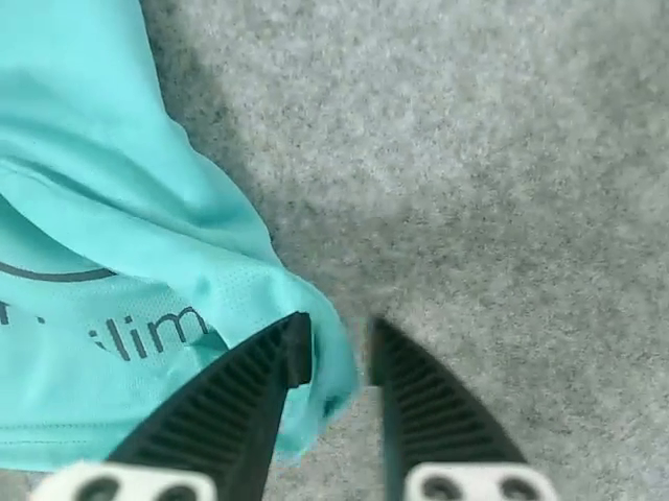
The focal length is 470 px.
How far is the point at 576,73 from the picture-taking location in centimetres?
17.0

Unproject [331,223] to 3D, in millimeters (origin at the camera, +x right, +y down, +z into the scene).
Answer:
(-5, -10, 181)

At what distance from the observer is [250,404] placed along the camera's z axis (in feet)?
0.32

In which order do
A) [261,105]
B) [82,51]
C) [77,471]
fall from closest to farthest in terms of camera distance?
[77,471] < [82,51] < [261,105]

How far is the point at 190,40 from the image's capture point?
0.16 metres

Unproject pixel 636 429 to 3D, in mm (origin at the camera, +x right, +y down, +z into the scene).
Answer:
(135, 83, 218)

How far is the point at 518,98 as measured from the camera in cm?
17.2

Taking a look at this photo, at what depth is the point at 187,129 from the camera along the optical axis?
0.549 feet

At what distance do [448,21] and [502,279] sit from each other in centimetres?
9.9

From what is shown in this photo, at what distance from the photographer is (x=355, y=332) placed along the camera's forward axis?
195mm

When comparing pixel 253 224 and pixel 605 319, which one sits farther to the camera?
pixel 605 319

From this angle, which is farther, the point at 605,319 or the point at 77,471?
the point at 605,319

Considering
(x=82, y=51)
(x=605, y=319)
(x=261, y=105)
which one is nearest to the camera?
(x=82, y=51)

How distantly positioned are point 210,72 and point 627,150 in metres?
0.16

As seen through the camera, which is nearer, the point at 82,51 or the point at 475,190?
the point at 82,51

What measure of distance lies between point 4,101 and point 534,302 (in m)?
0.20

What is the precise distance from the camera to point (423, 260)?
188 mm

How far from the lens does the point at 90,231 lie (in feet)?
0.48

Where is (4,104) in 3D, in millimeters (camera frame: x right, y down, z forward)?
(-104, -45, 144)

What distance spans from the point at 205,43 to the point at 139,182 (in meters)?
0.05

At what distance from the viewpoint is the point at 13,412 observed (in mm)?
174

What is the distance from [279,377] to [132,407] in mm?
94

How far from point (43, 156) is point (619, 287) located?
8.54 inches
